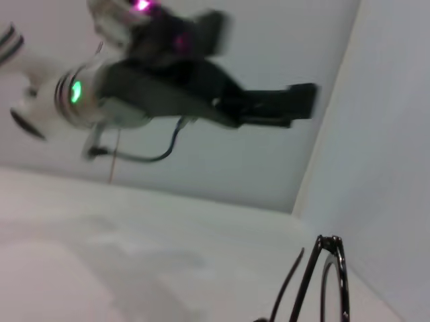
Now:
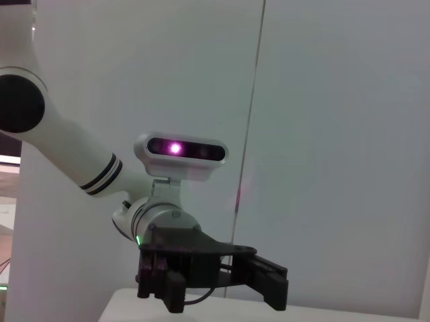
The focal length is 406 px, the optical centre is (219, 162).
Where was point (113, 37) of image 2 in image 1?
out of view
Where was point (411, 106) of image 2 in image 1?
[308, 19]
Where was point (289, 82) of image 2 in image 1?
out of view
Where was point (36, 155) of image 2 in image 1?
out of view
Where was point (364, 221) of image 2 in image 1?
[248, 130]
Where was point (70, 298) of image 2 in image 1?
out of view
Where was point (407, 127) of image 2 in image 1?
[301, 40]
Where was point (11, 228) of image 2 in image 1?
out of view
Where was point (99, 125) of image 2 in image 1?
out of view
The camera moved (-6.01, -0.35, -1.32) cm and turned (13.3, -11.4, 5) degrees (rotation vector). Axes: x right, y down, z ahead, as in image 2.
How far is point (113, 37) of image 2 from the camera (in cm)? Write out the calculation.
In image 1: out of view, so can't triangulate
Depth ~ 70.3 cm
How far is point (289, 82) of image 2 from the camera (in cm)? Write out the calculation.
In image 1: out of view, so can't triangulate
Depth ~ 74.0 cm
